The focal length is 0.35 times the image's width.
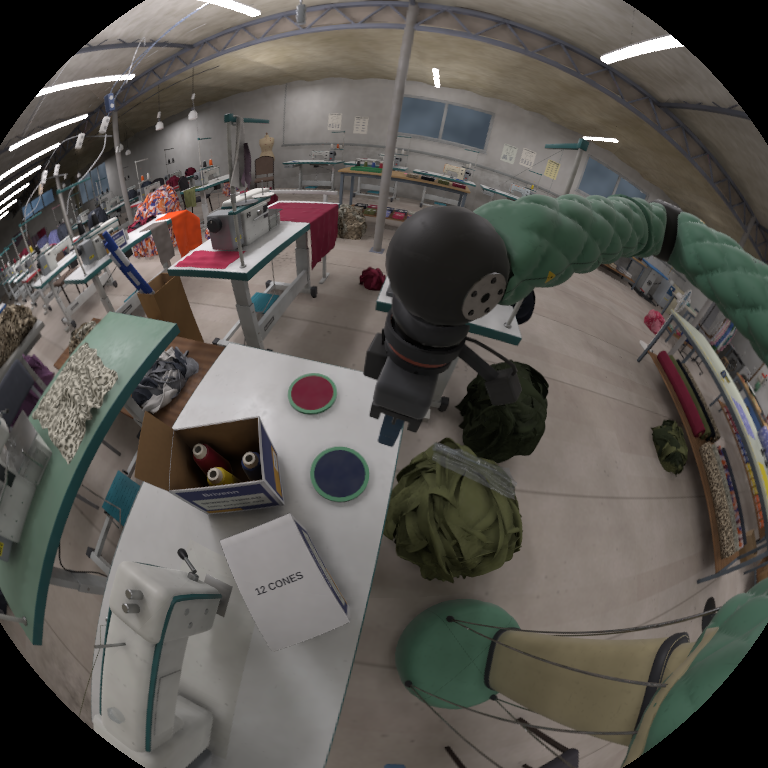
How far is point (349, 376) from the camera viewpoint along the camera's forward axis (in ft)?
2.272

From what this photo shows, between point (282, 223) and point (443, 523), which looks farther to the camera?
point (282, 223)

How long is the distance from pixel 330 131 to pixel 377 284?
5.115 m

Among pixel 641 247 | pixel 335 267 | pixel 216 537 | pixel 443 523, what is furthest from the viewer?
pixel 335 267

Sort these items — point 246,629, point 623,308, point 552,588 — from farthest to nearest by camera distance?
1. point 623,308
2. point 552,588
3. point 246,629

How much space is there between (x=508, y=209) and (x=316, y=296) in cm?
220.6

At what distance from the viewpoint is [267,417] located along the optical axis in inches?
23.09

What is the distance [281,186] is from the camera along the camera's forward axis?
5.214 metres

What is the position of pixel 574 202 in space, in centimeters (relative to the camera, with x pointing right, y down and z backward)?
(17.1, -16.2, -16.3)

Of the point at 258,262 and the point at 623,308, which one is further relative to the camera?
the point at 623,308

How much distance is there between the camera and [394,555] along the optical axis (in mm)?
1058

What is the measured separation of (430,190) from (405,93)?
94.01 inches

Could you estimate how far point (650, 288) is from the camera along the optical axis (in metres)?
4.767

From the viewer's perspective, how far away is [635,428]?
1.700 meters

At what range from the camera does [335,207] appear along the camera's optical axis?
1701 mm

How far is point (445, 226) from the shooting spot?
137mm

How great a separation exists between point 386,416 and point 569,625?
5.483ft

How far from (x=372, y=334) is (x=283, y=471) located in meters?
1.543

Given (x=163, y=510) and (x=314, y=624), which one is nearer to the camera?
(x=314, y=624)

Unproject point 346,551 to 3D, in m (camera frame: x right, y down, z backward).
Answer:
(-0.069, 0.307, -0.431)

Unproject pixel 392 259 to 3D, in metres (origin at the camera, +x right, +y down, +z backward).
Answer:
(0.005, -0.079, -0.161)

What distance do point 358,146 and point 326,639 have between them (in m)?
6.913

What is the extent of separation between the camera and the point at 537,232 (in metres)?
0.152
